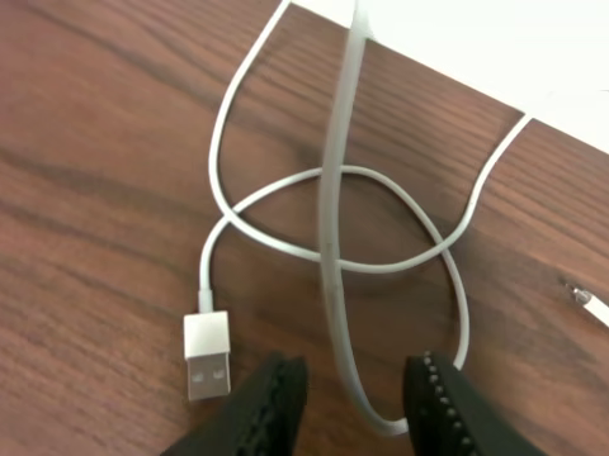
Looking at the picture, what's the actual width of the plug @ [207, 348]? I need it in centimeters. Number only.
1.3
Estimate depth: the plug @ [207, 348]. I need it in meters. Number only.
0.134
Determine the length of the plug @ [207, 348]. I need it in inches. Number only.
1.0
